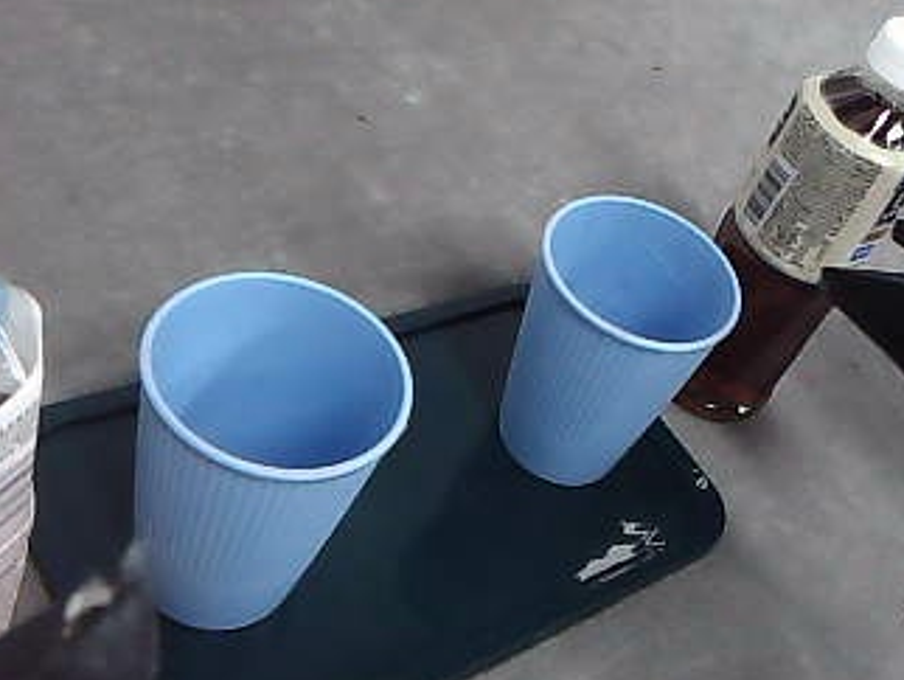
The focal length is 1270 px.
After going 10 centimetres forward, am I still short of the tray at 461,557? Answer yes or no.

yes

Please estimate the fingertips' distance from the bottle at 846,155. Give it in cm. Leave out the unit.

39.1

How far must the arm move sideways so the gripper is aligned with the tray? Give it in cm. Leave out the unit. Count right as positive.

-6.4

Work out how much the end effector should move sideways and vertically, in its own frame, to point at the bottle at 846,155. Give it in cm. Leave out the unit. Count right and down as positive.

(8.6, 5.3)

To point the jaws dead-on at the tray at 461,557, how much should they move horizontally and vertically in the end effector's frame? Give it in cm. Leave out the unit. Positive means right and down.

(-6.4, 20.4)

